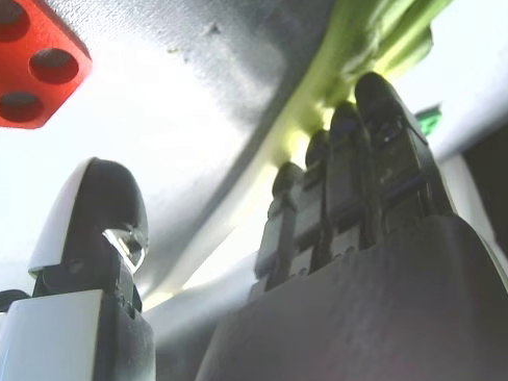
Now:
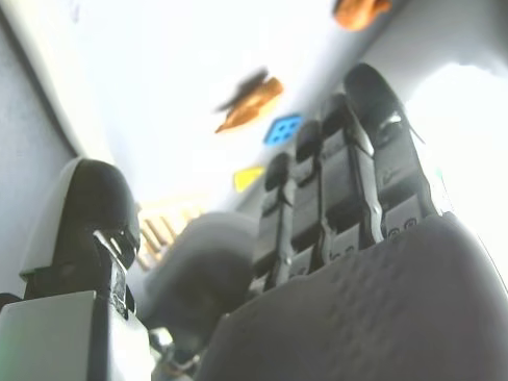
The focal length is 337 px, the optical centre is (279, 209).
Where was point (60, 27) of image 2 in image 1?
[256, 190]
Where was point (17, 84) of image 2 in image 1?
[194, 213]
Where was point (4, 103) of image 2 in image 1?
[175, 222]
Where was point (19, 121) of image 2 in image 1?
[170, 234]
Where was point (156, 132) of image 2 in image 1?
[232, 249]
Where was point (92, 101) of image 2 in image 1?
[224, 228]
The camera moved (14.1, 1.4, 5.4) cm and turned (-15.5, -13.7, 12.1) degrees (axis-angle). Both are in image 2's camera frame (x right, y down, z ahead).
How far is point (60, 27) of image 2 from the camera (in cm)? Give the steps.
Match in image 1: (256, 190)
Lens distortion: small
With the camera's turn undone = (256, 190) rotated by (15.5, 13.7, -12.1) degrees = (324, 91)
Shift in x = 324 - 60 = 264 px
Pixels from centre = 324 - 279 = 45 px
Depth = (focal length * move right - pixels from centre * move ahead) / shift = (337 * 14.1 - 45 * 5.4) / 264 = (4751.7 - 243) / 264 = 4508.7 / 264 = 17.1 cm
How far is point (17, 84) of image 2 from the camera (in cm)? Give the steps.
Match in image 1: (194, 213)
Lens distortion: small
With the camera's turn undone = (194, 213) rotated by (15.5, 13.7, -12.1) degrees = (268, 131)
Shift in x = 268 - 17 = 251 px
Pixels from centre = 268 - 279 = -11 px
Depth = (focal length * move right - pixels from centre * move ahead) / shift = (337 * 14.1 - (-11) * 5.4) / 251 = (4751.7 - (-59.4)) / 251 = 4811.1 / 251 = 19.2 cm
